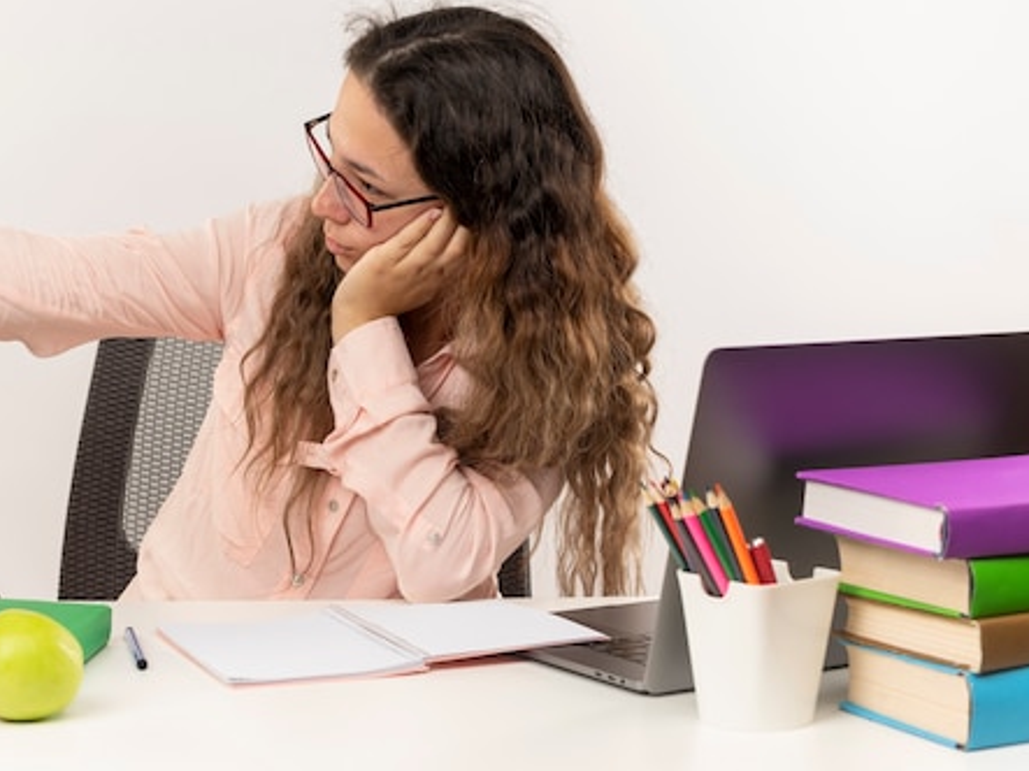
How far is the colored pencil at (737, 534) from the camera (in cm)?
134.1
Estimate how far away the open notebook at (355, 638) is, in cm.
158.6
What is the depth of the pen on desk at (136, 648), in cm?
152.3
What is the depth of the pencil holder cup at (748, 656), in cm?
135.4
